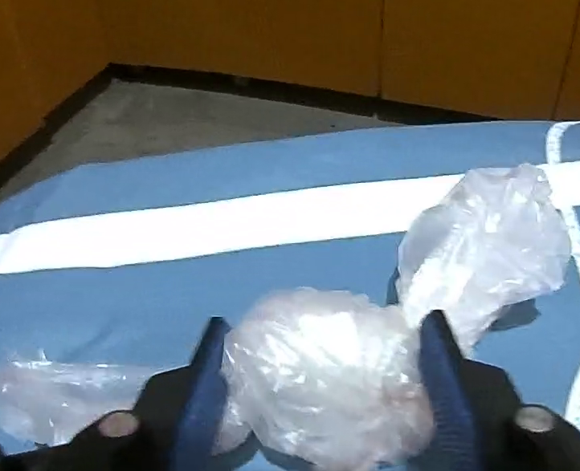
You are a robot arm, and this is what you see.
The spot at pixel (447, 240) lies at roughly 5.3 inches from the camera.
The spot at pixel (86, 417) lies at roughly 5.1 inches from the camera.
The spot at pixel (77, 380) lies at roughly 5.4 inches from the camera.
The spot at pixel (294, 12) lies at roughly 38.5 inches from the camera.
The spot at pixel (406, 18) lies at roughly 35.3 inches from the camera.
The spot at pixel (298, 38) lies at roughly 40.2 inches from the camera.
